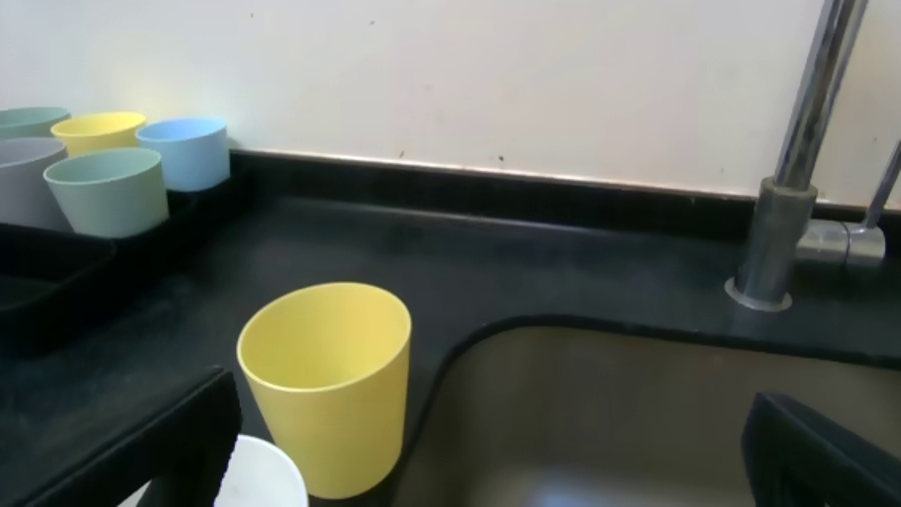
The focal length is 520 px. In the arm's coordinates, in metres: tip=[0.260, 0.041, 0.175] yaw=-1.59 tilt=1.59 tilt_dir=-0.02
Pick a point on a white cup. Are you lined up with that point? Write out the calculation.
White cup: pixel (262, 477)
Where the gripper would land if lowered straight down: below the picture
Error right in the picture ≈ -0.081 m
Error up in the picture ≈ 0.043 m
Picture right, in the arm's axes = (cos(yaw), sin(yaw)) = (cos(-1.59), sin(-1.59)) = (-0.019, -1.000)
Picture up, in the arm's axes = (-sin(yaw), cos(yaw)) = (1.000, -0.019)
Move = error right * picture right + error up * picture up = -0.081 * (-0.019, -1.000) + 0.043 * (1.000, -0.019) = (0.045, 0.080) m
Target = tip + move = (0.260, 0.041) + (0.045, 0.080) = (0.305, 0.121) m
Distance to move = sqrt(0.045^2 + 0.080^2) = 0.092 m
Lined up (within 0.02 m)? 0.092 >= 0.02, so no
